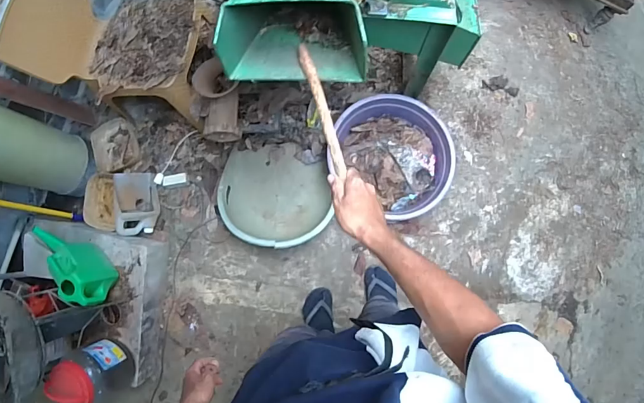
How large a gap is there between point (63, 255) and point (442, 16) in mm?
1316

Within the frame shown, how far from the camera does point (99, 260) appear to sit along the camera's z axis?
123.6cm

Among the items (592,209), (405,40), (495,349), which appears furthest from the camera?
(592,209)

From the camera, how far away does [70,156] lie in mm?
1327

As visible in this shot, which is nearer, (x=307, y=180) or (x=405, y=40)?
(x=405, y=40)

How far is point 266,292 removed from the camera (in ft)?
4.861

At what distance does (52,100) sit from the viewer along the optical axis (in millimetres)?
1418

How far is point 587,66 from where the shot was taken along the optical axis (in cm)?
155.0

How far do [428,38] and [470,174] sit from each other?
2.312ft

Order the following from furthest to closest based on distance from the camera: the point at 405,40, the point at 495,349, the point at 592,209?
the point at 592,209 > the point at 405,40 > the point at 495,349

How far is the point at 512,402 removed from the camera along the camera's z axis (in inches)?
10.06

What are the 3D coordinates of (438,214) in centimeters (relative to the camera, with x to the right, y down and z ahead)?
(45.7, 4.3, 148.4)

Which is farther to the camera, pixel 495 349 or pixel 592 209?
pixel 592 209

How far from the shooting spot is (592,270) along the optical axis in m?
1.417

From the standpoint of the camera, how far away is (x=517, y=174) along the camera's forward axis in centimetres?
147.8

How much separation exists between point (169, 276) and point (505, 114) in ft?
5.157

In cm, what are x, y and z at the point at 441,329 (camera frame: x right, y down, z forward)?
(14.9, 15.5, 44.6)

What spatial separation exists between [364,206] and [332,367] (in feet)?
0.792

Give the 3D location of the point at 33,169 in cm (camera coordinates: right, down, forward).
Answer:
(-106.5, -15.7, 115.8)

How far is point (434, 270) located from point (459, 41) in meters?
0.687

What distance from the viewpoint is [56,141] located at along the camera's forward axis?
1.249 meters

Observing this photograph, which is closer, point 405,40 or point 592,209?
point 405,40

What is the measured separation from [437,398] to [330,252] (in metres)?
1.120
